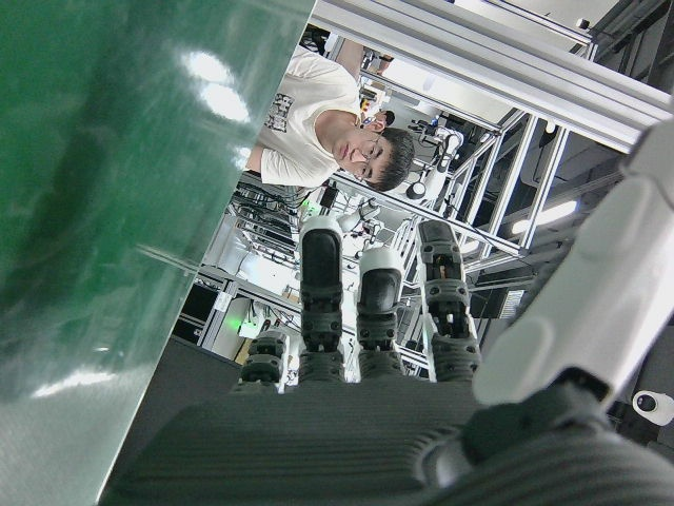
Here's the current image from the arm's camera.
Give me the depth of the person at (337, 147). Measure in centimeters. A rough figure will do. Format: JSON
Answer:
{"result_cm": 153}
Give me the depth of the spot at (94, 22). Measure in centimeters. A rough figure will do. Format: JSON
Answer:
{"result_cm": 8}
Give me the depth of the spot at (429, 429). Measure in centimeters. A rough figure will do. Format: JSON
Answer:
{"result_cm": 9}
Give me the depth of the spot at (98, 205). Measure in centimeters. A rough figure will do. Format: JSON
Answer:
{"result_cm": 10}
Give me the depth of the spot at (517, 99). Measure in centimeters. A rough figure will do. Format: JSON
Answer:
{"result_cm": 48}
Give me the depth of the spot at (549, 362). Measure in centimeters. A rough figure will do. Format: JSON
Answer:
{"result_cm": 7}
